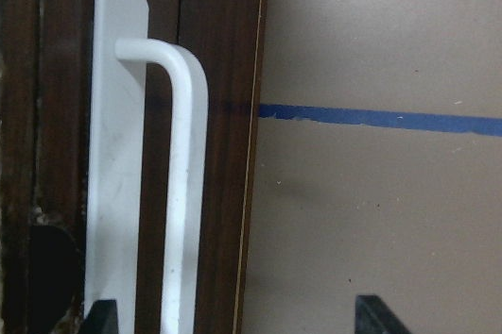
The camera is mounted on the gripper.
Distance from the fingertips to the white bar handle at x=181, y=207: 4.5 centimetres.
